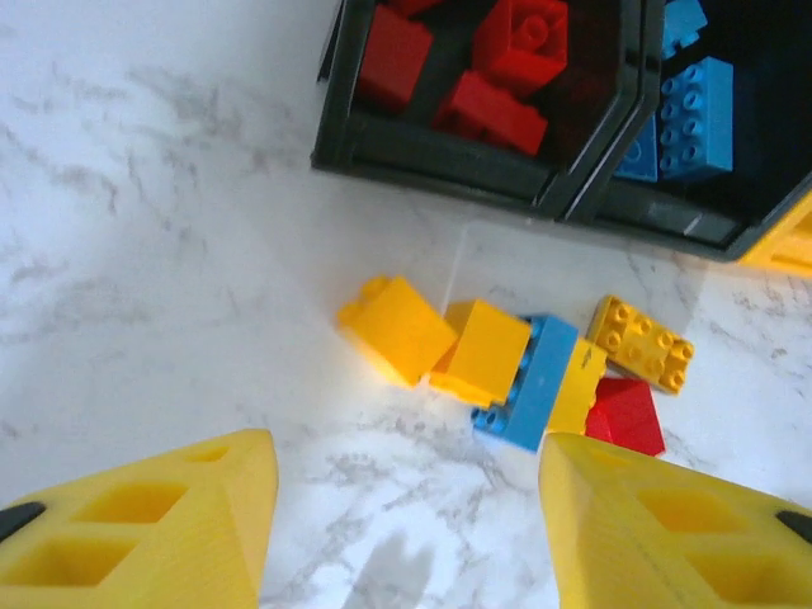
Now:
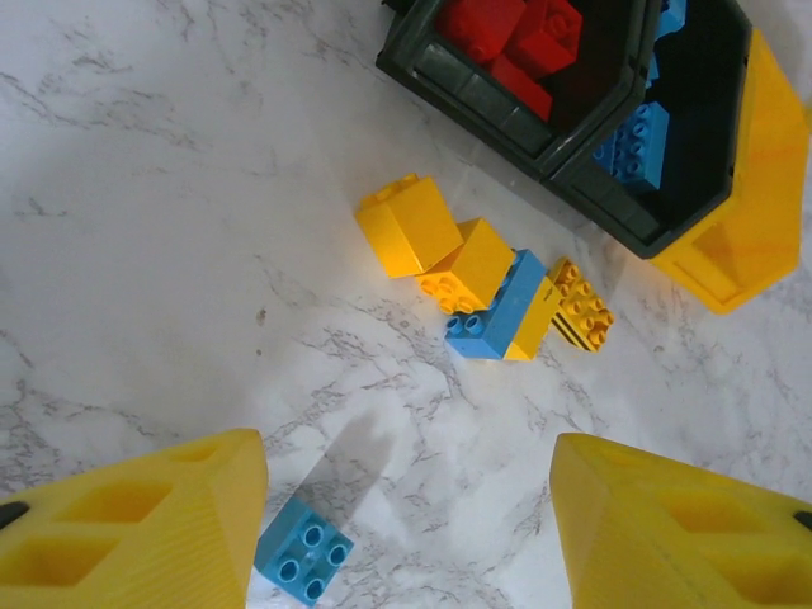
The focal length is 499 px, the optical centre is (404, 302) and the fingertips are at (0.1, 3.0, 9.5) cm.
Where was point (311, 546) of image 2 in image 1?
out of view
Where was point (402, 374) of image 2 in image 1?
[428, 481]
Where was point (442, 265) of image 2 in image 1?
[440, 365]
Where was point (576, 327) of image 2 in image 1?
[643, 373]
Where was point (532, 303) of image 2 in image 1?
[565, 377]
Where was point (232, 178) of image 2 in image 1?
[193, 335]
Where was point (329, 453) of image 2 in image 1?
[358, 586]
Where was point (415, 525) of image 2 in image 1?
out of view
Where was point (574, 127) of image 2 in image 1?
[575, 157]
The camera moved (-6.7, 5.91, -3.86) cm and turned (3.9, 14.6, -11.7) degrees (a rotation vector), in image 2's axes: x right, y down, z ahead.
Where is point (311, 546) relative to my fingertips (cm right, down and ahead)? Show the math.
Match in image 1: out of view, so can't triangulate
Depth by eye ~ 20.9 cm
Right of the camera = (x - centre x) * depth / focal length = (311 - 404) * 20.9 / 499 = -3.9 cm
Down from the camera = (y - centre y) * depth / focal length = (546 - 302) * 20.9 / 499 = 10.2 cm
From the fingertips = (right, down, depth) - fingertips = (-3.9, 10.2, 20.9) - (0.1, 3.0, 9.5) = (-4.0, 7.2, 11.4) cm
Between the fingers? no
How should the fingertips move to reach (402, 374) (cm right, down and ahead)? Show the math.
Match in image 1: (428, 481)
Lens distortion: small
With the camera's turn undone = (428, 481) rotated by (-3.9, -14.6, 11.7) degrees = (256, 514)
Parallax in x = 256 - 402 = -146 px
Pixels from centre = 256 - 404 = -148 px
Depth = (focal length * move right - pixels from centre * move ahead) / parallax = (499 * (-6.7) - (-148) * (-3.86)) / (-146) = (-3343.3 - 571.28) / (-146) = -3914.58 / (-146) = 26.8 cm
Right of the camera = (x - centre x) * depth / focal length = (402 - 404) * 26.8 / 499 = -0.1 cm
Down from the camera = (y - centre y) * depth / focal length = (374 - 302) * 26.8 / 499 = 3.9 cm
From the fingertips = (right, down, depth) - fingertips = (-0.1, 3.9, 26.8) - (0.1, 3.0, 9.5) = (-0.2, 0.9, 17.3) cm
Between the fingers? no
